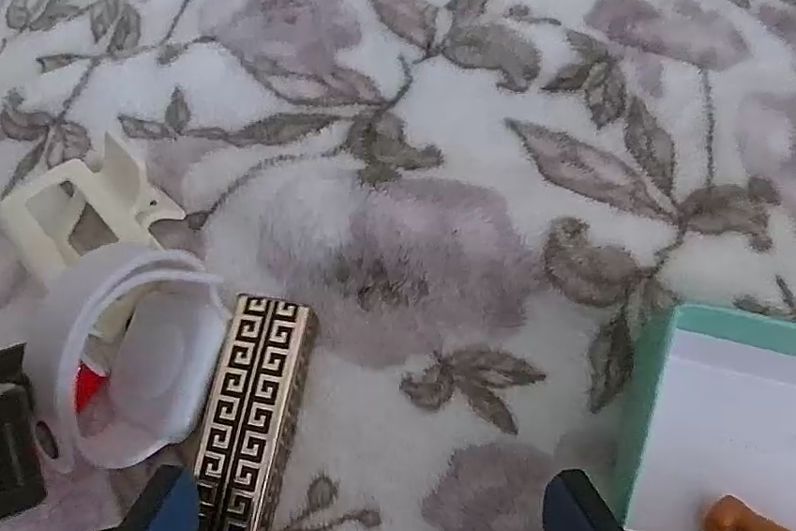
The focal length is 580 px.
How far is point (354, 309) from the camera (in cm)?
16.1
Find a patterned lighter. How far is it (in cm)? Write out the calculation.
Location: (253, 437)
Edges: (198, 444), (284, 463)
Size in pixels = sqrt((284 - 198)**2 + (463 - 444)**2) = 88 px
Actual size ~ 2.2 cm
Distance from the camera = focal length * actual size / size in pixels = 580 * 2.2 / 88 = 14.5 cm
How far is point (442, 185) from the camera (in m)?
0.158
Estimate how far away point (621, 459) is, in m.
0.129
